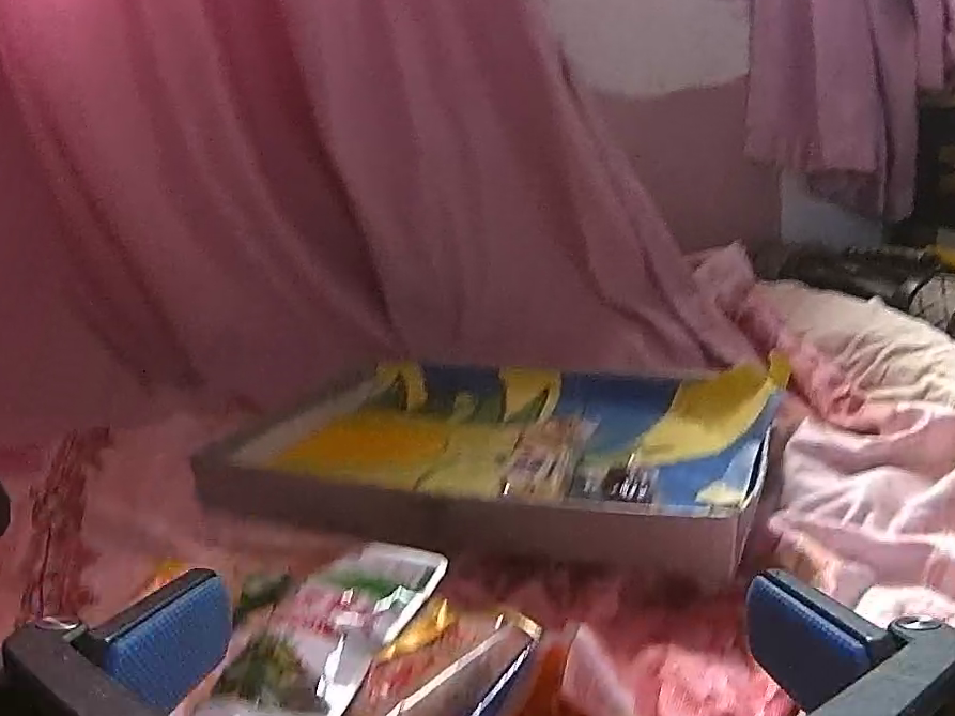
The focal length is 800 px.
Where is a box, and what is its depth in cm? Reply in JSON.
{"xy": [404, 455], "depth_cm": 59.8}
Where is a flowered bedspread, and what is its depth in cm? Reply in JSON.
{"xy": [939, 484], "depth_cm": 45.3}
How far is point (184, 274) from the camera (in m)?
0.722
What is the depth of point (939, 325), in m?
0.657
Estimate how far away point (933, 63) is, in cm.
85.5
